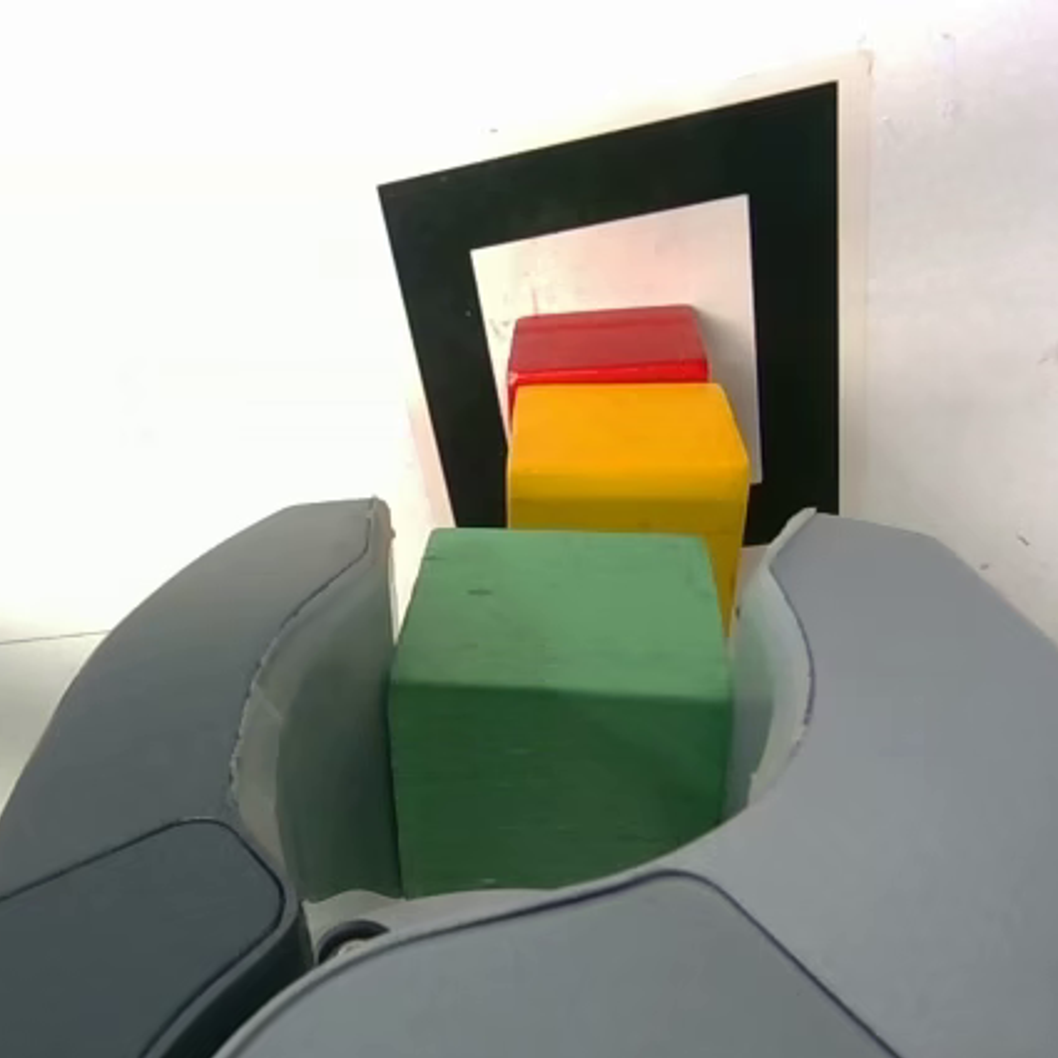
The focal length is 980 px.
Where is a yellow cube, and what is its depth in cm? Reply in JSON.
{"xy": [606, 459], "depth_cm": 16.9}
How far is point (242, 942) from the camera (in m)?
0.066
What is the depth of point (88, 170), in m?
0.228
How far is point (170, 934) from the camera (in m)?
0.067
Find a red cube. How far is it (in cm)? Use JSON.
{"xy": [638, 342], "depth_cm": 20.5}
